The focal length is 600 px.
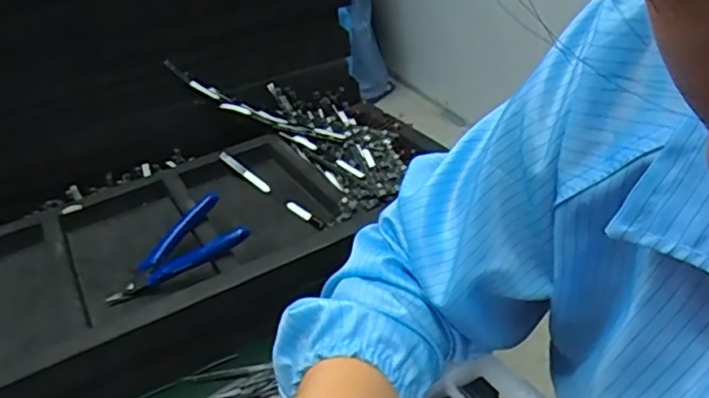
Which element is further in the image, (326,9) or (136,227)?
(326,9)

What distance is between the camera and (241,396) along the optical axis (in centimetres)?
44.0

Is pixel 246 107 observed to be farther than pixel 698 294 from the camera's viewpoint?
Yes

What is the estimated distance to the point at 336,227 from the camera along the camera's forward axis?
0.511 meters

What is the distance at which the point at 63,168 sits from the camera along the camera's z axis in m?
0.677

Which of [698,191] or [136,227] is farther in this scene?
[136,227]

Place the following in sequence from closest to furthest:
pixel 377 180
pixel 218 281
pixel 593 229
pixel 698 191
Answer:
pixel 698 191 → pixel 593 229 → pixel 218 281 → pixel 377 180

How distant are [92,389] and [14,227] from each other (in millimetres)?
217

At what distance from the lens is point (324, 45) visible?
2.551ft

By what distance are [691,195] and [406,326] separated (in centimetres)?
15.5

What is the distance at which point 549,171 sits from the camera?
260 millimetres

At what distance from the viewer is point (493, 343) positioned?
1.159ft

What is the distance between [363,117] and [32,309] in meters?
0.383

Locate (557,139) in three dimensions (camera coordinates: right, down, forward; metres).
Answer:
(0.086, -0.025, 0.254)

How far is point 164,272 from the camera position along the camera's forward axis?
48.5cm

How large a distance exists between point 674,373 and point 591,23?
0.150 m

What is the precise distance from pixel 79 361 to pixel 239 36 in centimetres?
40.8

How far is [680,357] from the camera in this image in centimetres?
23.0

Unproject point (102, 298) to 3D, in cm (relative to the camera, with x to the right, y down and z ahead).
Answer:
(-20.9, 8.2, 49.5)

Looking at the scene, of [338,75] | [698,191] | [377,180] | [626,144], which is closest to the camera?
[698,191]

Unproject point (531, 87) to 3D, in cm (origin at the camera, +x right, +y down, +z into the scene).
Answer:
(8.0, -5.0, 27.0)

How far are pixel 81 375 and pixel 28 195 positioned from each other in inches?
14.41

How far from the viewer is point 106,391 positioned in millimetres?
438
